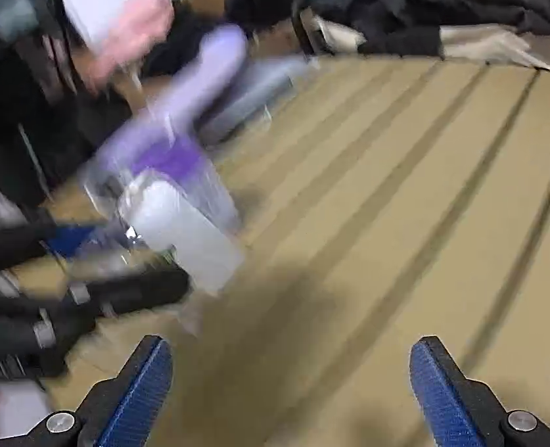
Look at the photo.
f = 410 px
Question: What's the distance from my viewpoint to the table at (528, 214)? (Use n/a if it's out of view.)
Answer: 8.6 inches.

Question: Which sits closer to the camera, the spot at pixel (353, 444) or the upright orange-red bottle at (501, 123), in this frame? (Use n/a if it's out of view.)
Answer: n/a

